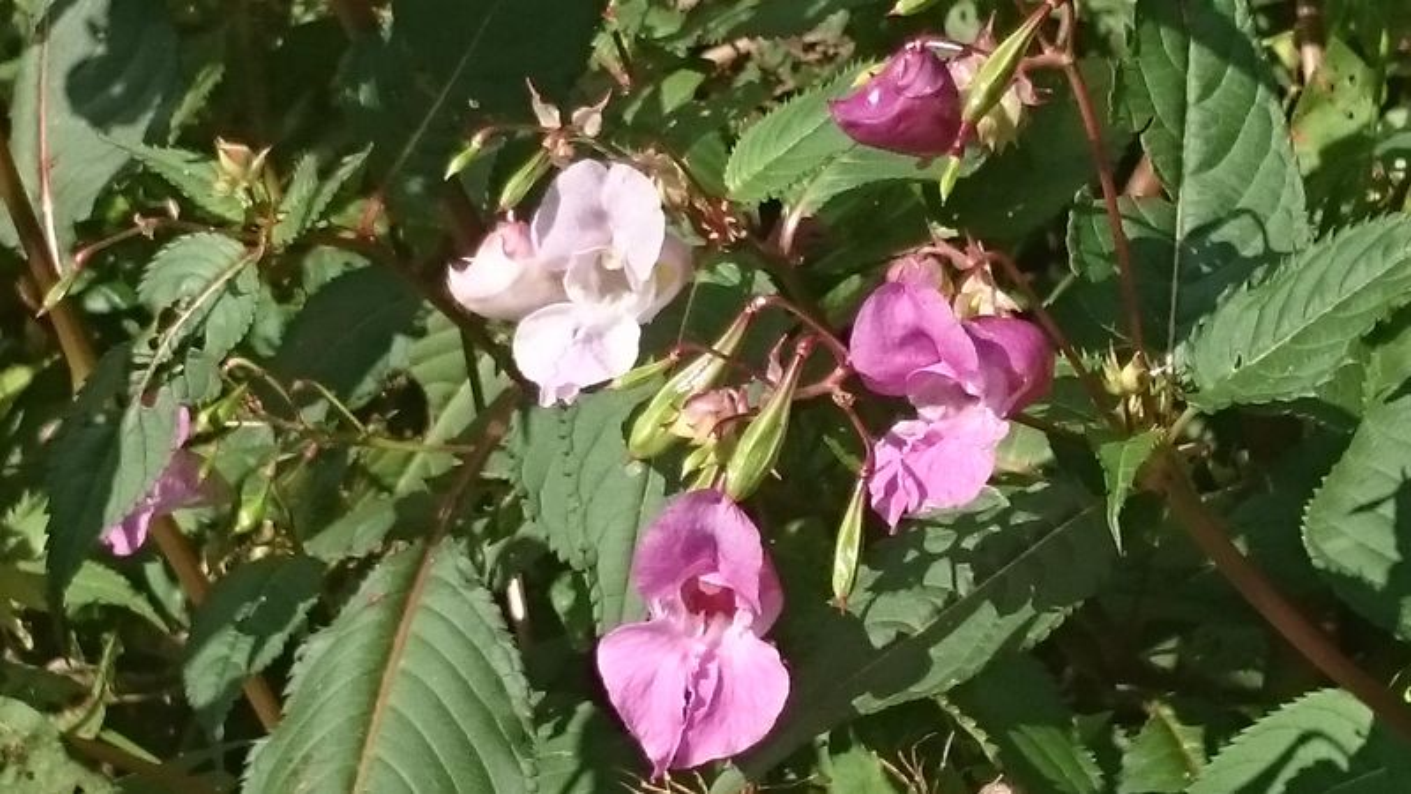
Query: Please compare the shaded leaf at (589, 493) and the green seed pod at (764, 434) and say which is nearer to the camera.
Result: The green seed pod
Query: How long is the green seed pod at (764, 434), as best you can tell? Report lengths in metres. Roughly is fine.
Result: 0.02 metres
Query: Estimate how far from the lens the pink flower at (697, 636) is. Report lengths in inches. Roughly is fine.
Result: 14 inches
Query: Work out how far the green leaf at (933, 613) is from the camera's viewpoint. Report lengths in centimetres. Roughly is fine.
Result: 38 centimetres
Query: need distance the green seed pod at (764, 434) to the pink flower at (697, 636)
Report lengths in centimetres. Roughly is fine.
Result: 4 centimetres
